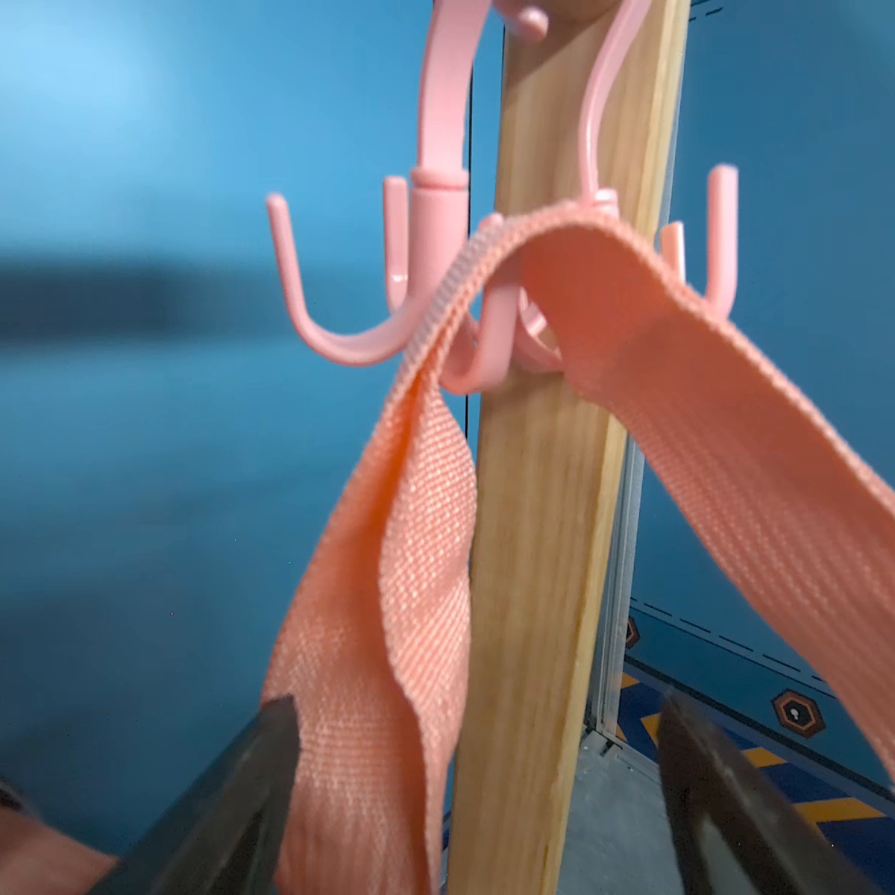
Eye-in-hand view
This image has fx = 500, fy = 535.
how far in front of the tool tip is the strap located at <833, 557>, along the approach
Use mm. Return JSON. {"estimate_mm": 19}
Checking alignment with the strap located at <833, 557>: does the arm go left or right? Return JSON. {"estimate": "right"}
